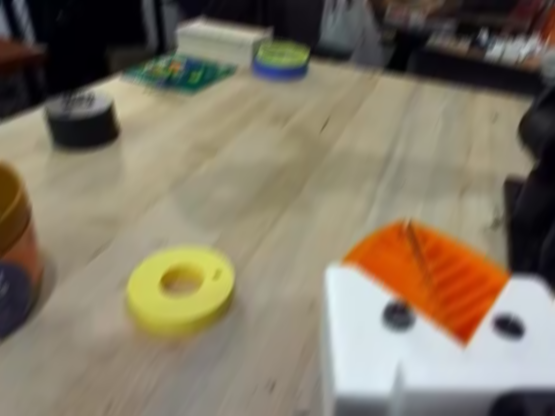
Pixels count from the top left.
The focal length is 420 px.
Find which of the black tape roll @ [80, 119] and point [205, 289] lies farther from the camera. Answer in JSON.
{"result": "black tape roll @ [80, 119]"}

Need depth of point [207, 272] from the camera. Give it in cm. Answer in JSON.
{"result_cm": 38.2}

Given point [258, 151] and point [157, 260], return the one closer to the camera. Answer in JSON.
{"result": "point [157, 260]"}

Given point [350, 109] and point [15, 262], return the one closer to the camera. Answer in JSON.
{"result": "point [15, 262]"}

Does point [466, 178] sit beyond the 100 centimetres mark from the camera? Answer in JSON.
{"result": false}

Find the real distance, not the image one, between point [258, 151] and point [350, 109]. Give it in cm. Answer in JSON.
{"result_cm": 23.6}

